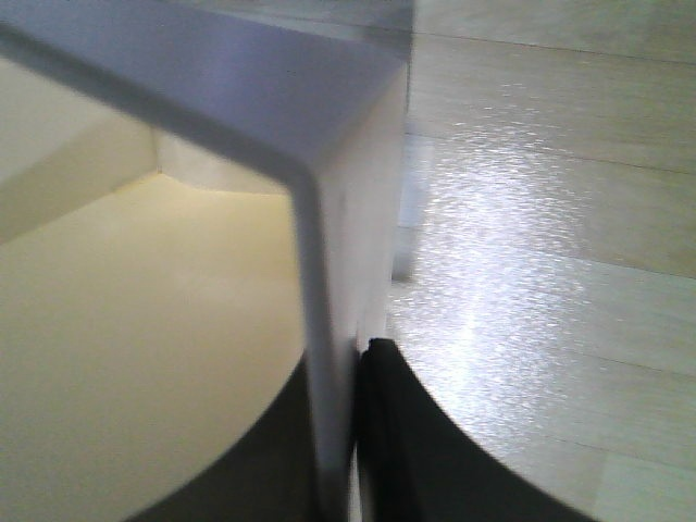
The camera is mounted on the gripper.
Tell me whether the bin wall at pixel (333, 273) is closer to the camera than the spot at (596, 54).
Yes.
